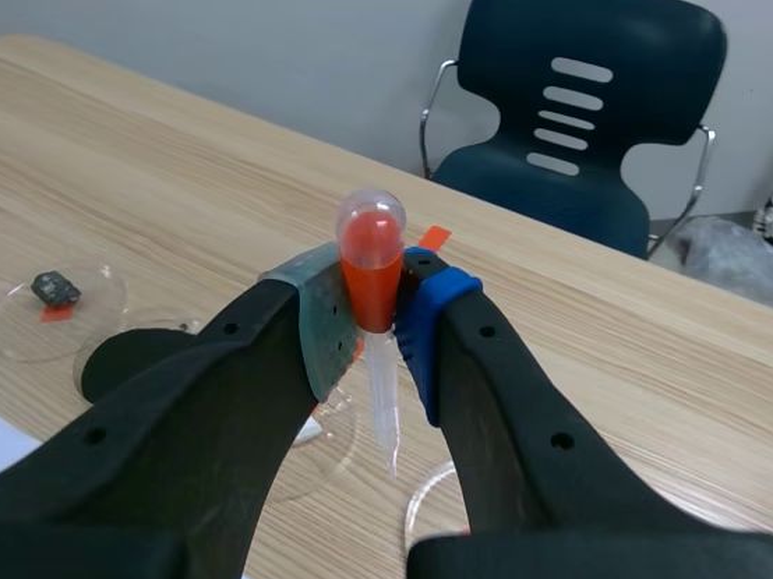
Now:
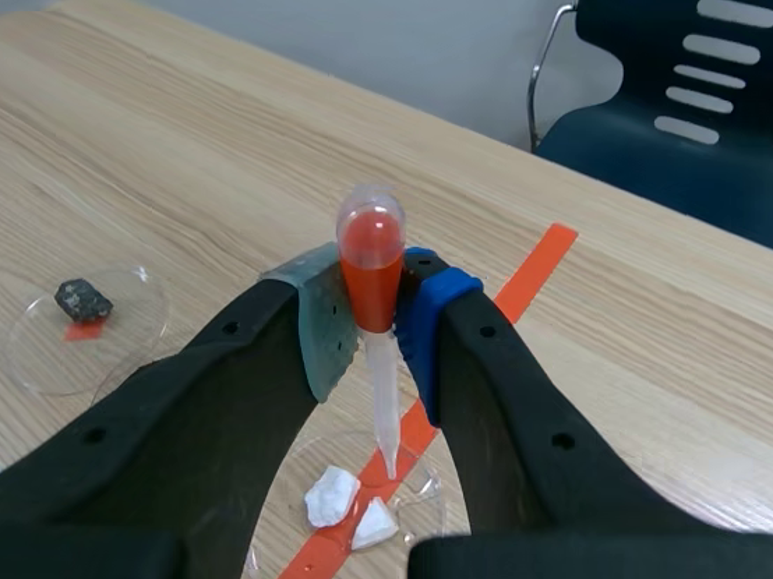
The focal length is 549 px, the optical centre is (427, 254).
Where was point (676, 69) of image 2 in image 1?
[540, 113]
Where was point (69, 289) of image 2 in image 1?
[45, 279]
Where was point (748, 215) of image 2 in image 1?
[602, 231]
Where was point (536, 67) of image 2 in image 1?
[425, 111]
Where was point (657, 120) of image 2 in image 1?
[529, 156]
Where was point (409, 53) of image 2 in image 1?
[315, 97]
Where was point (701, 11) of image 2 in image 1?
[555, 68]
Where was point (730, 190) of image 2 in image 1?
[588, 212]
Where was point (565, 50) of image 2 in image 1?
[450, 97]
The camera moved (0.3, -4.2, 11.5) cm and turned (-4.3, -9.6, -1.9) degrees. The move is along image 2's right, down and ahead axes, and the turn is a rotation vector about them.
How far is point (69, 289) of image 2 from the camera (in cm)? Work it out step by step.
Match in image 1: (45, 279)
Lens distortion: small
Corrected for the turn = (45, 279) rotated by (4.3, 9.6, 1.9) degrees = (168, 227)
Parallax in x = 168 − 69 = 99 px
Pixels from centre = 168 − 427 = -259 px
Depth = (focal length × move right − pixels from centre × move ahead) / parallax = (549 × 0.3 − (-259) × 11.5) / 99 = (164.7 − (-2978.5)) / 99 = 3143.2 / 99 = 31.7 cm
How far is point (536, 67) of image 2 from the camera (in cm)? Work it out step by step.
Match in image 1: (425, 111)
Lens distortion: small
Corrected for the turn = (425, 111) rotated by (4.3, 9.6, 1.9) degrees = (525, 65)
Parallax in x = 525 − 536 = -11 px
Pixels from centre = 525 − 427 = 98 px
Depth = (focal length × move right − pixels from centre × move ahead) / parallax = (549 × 0.3 − 98 × 11.5) / (-11) = (164.7 − 1127) / (-11) = -962.3 / (-11) = 87.5 cm
